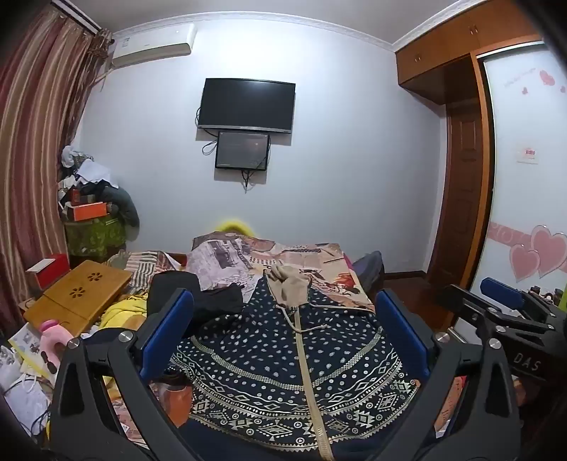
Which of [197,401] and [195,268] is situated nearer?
[197,401]

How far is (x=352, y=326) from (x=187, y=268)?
0.65 metres

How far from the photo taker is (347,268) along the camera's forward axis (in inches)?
39.56

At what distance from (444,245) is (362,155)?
1285 mm

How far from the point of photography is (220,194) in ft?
5.43

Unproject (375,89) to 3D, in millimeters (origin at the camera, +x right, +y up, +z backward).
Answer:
(846, 1296, -1608)

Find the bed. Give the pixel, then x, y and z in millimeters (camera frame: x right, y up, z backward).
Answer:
(319, 262), at (164, -162, -1011)

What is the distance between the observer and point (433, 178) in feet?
6.26

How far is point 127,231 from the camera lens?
5.195 feet

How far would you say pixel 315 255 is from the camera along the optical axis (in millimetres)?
1049

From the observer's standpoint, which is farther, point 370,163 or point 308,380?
point 370,163

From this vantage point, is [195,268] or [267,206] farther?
[267,206]

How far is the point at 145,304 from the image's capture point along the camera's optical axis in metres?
0.53

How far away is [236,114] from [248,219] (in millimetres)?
837

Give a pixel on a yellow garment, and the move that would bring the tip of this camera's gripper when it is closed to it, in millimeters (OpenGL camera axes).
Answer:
(120,312), offset (-458, -199, -315)

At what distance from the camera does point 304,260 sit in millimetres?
1004

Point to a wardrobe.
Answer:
(525, 177)

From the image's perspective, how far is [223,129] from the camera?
1495mm

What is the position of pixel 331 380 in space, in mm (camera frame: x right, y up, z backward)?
(83, -268, -311)

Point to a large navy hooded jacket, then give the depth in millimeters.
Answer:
(284, 358), 400 millimeters

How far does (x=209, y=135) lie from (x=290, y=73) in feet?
2.81

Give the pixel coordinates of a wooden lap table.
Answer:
(77,294)
